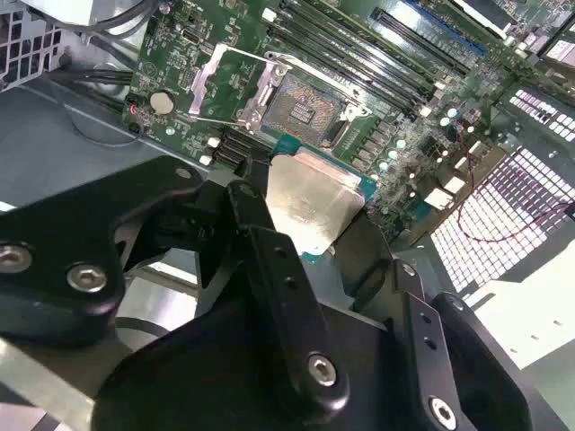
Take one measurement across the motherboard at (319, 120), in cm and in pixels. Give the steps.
Actual size ≈ 33.2 cm
Opposite edges: (125, 120), (490, 120)
Apparent size = 490 − 125 = 365 px
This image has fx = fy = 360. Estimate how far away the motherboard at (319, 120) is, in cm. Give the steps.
Depth = focal length × actual size / apparent size = 360 × 33.2 / 365 = 32.7 cm
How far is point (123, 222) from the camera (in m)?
0.076
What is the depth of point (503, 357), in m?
0.094
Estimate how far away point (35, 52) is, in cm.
26.8
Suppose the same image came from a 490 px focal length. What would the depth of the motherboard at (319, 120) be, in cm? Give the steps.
Depth = focal length × actual size / apparent size = 490 × 33.2 / 365 = 44.6 cm
